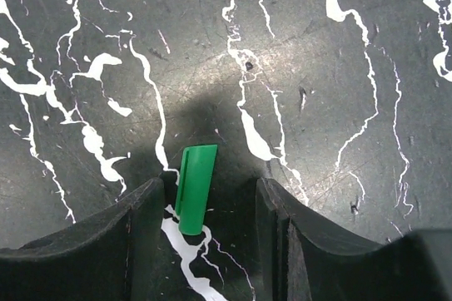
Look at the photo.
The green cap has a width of 1.3 cm.
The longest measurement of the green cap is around 4.1 cm.
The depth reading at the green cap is 14.4 cm.
